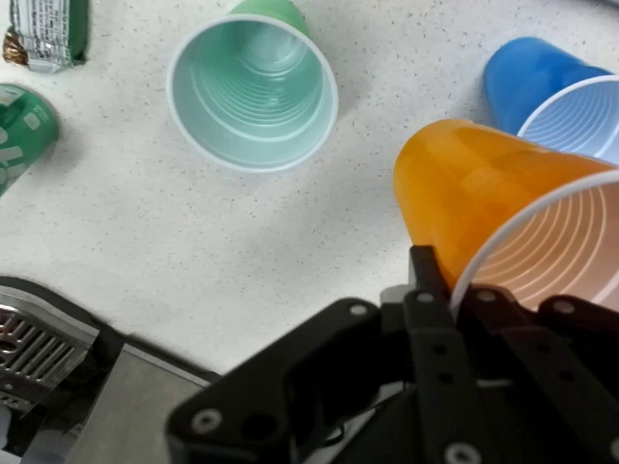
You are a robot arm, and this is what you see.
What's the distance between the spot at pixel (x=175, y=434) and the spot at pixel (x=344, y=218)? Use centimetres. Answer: Looks like 38.5 cm.
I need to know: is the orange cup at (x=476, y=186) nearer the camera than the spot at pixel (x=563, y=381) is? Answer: No
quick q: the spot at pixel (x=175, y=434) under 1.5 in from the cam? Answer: No
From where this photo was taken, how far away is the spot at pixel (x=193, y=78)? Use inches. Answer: About 11.1 in from the camera.
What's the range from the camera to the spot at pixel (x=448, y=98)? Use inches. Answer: About 14.9 in from the camera.
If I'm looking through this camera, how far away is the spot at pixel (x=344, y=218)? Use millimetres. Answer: Depth: 461 mm.
